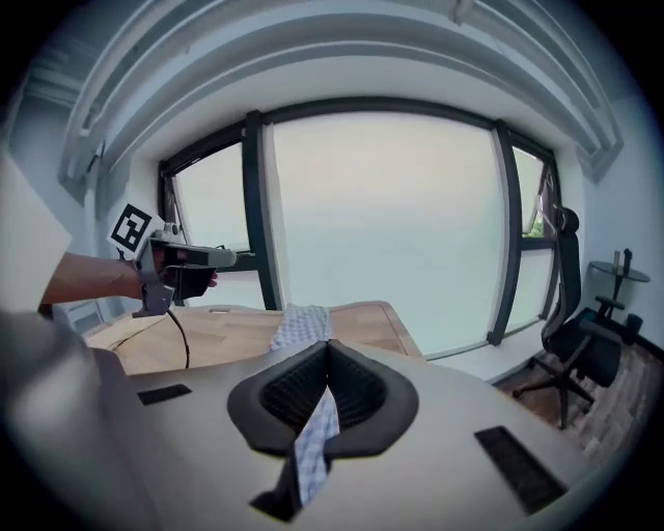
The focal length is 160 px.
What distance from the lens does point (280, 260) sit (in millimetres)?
937

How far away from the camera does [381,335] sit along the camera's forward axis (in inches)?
14.68

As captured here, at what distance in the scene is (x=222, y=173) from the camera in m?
0.873

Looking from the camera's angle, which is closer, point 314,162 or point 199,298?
point 314,162

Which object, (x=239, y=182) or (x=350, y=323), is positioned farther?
(x=239, y=182)

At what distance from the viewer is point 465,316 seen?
90.7 cm

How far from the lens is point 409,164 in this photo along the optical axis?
77.4 cm

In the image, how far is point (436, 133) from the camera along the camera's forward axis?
2.330ft

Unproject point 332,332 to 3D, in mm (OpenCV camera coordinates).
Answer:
(10, 192, 412)

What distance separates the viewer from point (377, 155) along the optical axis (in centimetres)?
78.0

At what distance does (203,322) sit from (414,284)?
42.89 inches

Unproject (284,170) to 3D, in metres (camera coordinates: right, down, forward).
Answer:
(-0.259, -0.547, 0.834)

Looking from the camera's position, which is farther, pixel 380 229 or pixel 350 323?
pixel 380 229

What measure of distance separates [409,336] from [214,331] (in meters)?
0.585

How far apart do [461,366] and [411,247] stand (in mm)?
956

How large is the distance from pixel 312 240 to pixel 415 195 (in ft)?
2.162

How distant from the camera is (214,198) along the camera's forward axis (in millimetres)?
931

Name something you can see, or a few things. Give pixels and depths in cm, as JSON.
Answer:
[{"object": "pants", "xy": [301, 323], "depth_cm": 46.5}]
